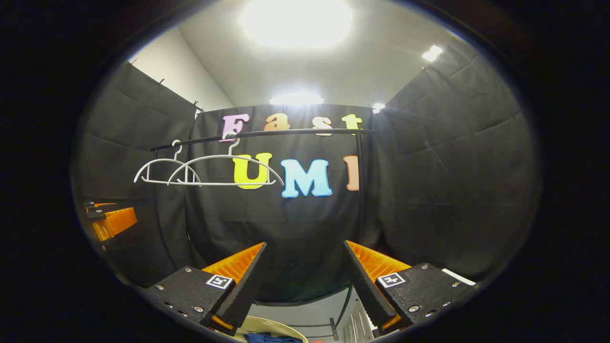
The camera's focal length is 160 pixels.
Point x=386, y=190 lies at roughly 97.7 centimeters from the camera.
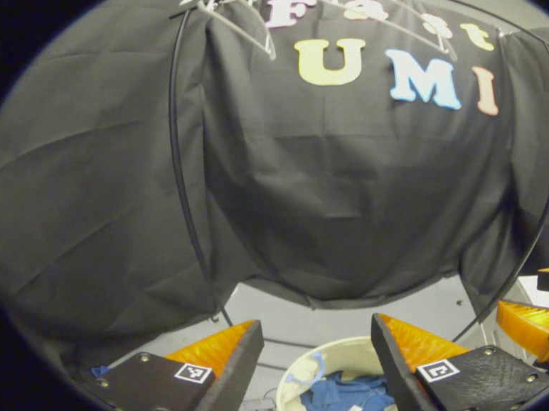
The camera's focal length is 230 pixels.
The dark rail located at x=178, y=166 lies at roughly 53.2 centimeters from the camera.
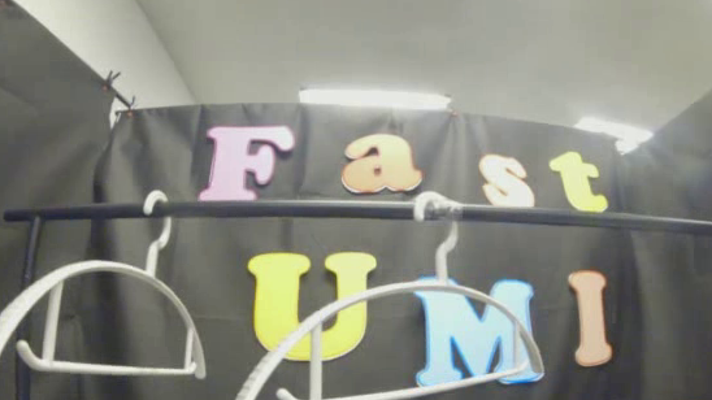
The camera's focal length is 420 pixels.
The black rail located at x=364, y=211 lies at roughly 40.8 centimeters from the camera.
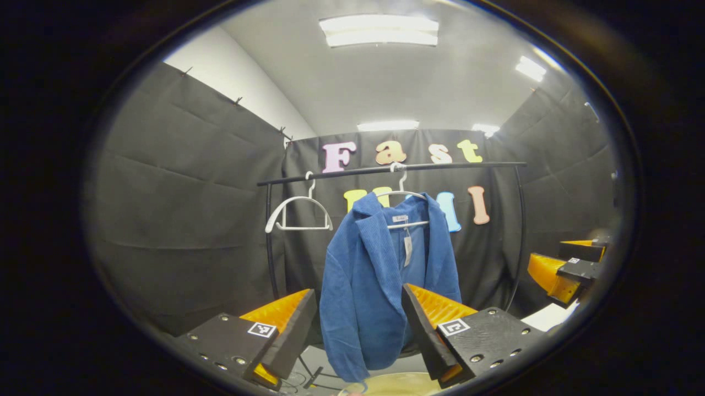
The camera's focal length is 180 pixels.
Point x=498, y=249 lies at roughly 87.3 centimeters from the camera.
